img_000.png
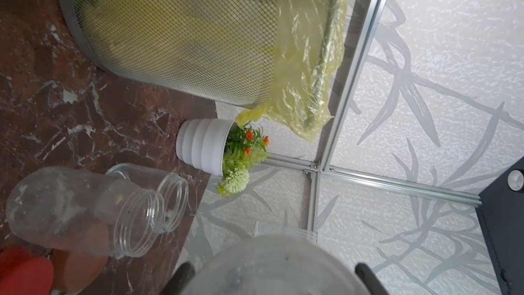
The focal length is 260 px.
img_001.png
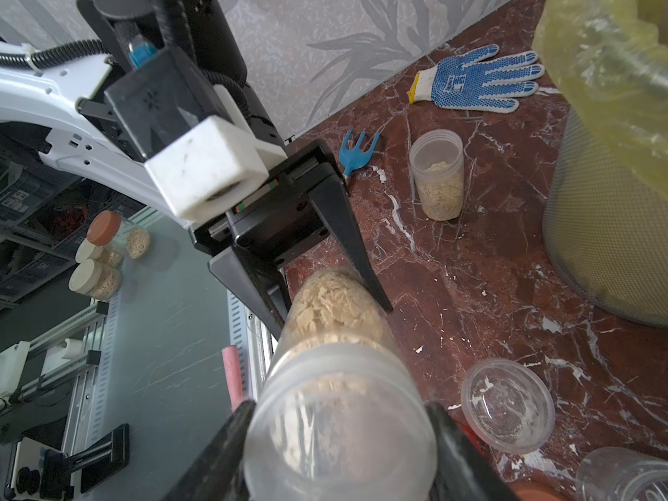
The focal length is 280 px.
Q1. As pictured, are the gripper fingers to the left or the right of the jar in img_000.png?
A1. right

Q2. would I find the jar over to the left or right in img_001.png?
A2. right

